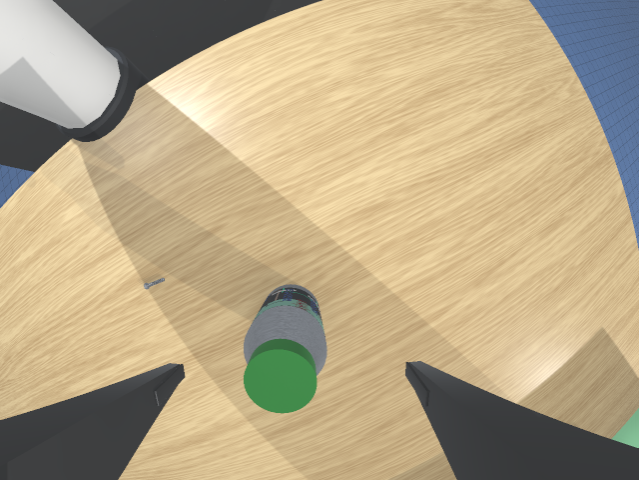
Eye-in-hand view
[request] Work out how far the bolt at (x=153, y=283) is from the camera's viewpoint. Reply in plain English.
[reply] About 22.7 centimetres.
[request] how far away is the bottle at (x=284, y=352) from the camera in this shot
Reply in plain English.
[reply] 11.8 centimetres.
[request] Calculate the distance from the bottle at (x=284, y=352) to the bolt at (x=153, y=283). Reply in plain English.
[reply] Looks like 16.1 centimetres.
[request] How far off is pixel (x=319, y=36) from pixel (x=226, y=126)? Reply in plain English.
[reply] I get 11.2 centimetres.
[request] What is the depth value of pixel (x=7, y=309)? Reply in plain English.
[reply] I'd say 22.2 centimetres.
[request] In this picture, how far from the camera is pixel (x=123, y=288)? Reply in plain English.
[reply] Roughly 23.0 centimetres from the viewpoint.
